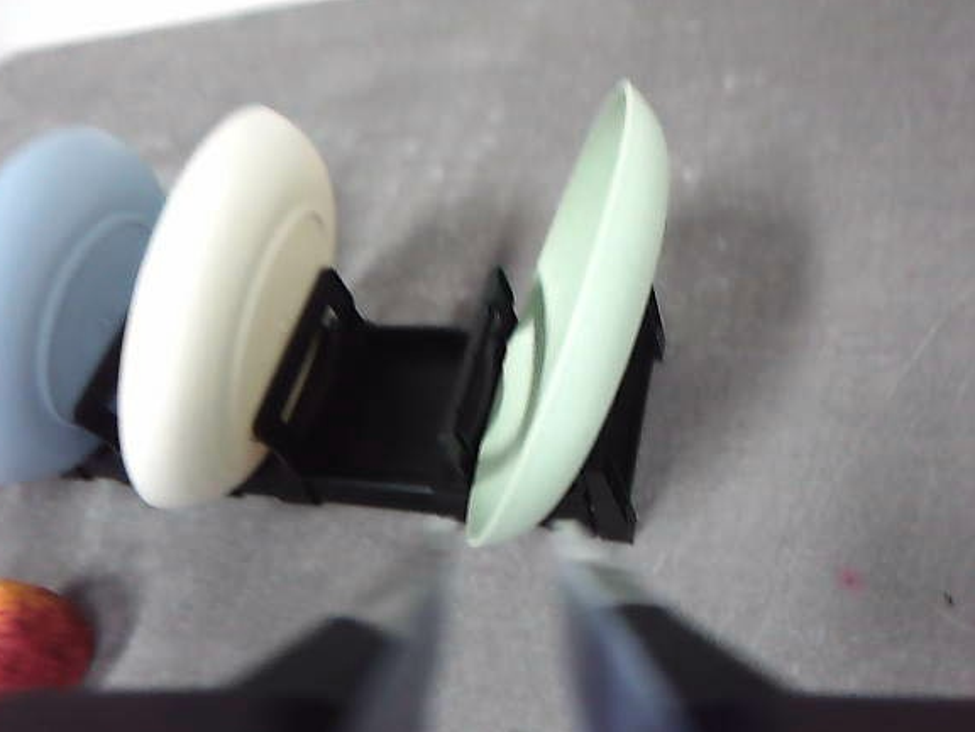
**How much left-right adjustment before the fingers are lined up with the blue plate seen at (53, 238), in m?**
0.220 m to the left

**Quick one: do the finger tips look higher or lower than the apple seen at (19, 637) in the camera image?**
higher

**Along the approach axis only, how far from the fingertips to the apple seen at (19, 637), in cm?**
around 18.6 cm

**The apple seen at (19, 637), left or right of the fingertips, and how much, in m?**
0.232 m to the left

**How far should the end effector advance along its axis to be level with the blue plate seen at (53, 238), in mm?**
around 263 mm

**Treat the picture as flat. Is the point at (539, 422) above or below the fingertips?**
above

